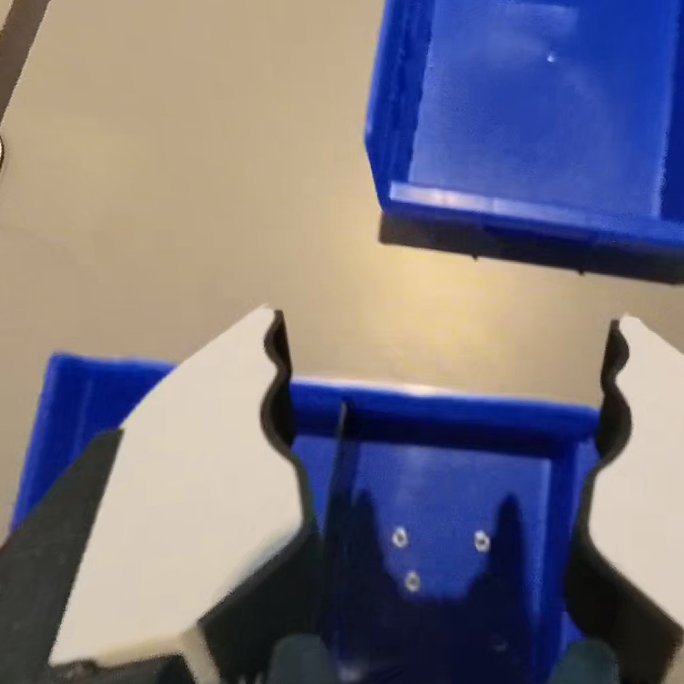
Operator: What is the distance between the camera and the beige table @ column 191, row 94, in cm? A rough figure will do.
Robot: 44 cm.
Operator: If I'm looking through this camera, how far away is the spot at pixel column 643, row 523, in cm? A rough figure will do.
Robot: 7 cm.
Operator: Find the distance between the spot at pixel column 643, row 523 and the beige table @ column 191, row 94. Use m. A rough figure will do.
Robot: 0.44 m.
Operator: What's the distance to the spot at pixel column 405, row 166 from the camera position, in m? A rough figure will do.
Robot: 0.39 m.
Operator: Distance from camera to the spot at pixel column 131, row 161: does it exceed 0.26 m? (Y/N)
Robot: Y.
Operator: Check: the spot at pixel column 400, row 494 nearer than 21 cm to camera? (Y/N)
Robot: N.
